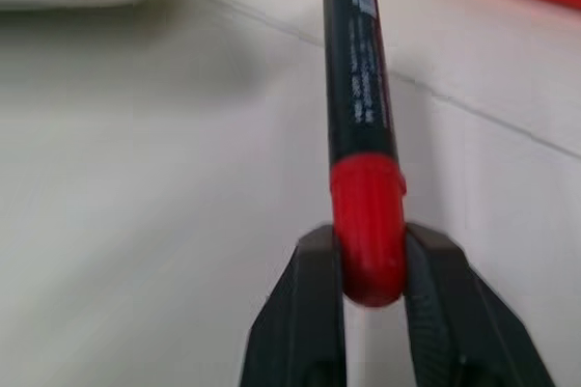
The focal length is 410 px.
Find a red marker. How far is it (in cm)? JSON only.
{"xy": [367, 184], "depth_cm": 9.5}
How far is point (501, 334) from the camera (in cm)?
6.3
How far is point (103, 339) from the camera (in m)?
0.108
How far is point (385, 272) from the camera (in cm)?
8.5
